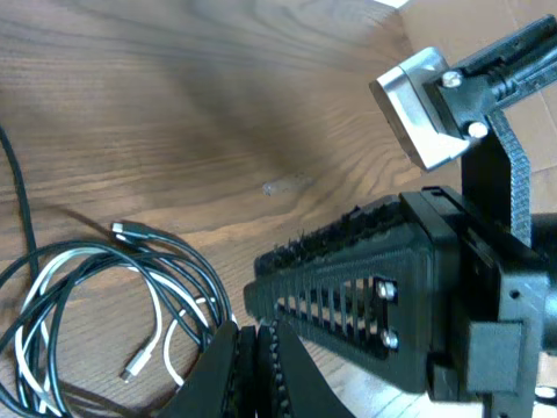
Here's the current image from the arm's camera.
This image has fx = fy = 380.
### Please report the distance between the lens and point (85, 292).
10.2 inches

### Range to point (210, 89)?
15.3 inches

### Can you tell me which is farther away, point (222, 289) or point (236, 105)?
point (236, 105)

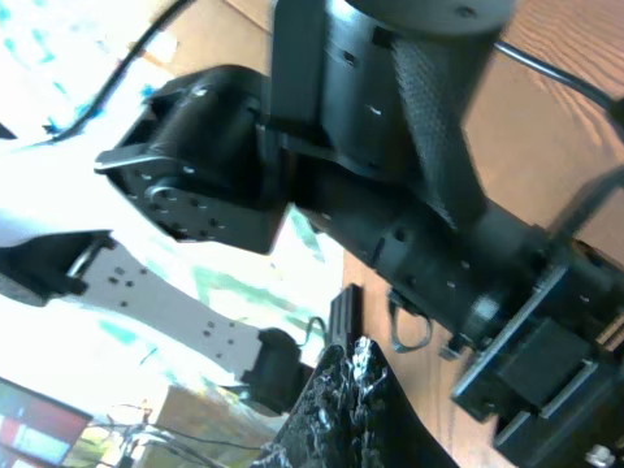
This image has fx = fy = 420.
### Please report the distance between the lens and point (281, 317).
52.0 inches

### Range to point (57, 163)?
8.4 inches

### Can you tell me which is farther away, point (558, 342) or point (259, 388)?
point (259, 388)

